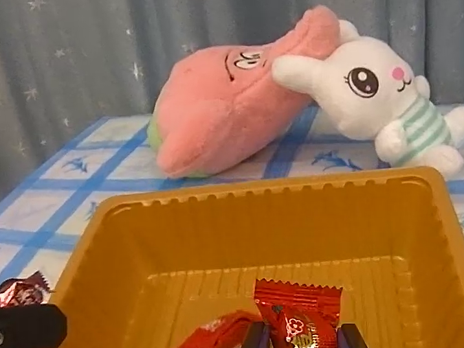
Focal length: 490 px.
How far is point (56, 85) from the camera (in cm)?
78.5
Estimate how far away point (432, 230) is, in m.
0.320
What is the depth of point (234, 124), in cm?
46.9
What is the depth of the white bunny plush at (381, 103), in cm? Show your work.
Physical size: about 15.7 cm
Edges: (324, 58), (462, 167)
Size in the image = sqrt((462 - 324)^2 + (167 - 58)^2) = 176 px
Distance = focal length * physical size / size in the image = 490 * 15.7 / 176 = 43.7 cm
